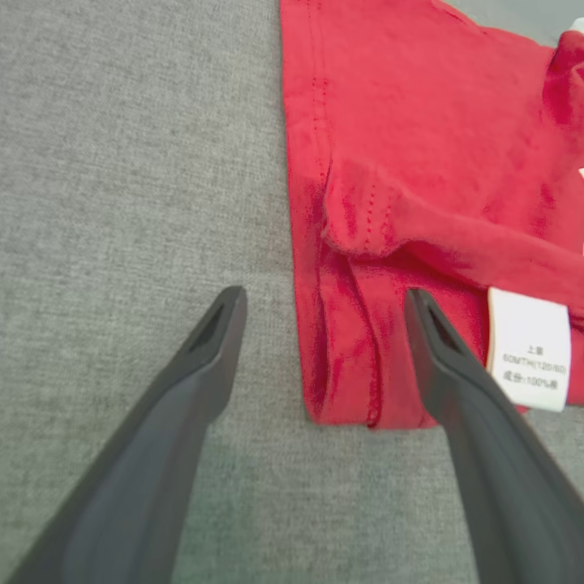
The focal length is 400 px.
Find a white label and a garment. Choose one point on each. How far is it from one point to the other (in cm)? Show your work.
White label: pixel (528, 355), depth ≈ 11.1 cm
Garment: pixel (513, 165), depth ≈ 17.4 cm
Gap in the image plane ≈ 7.7 cm
Depth gap = 17.4 − 11.1 = 6.3 cm
Straight-line distance = √(gap in the image plane² + depth gap²) = √(7.7² + 6.3²) = 9.9 cm
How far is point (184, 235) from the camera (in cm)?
11.5
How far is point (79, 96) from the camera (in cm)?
12.0
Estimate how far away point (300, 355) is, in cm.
11.4
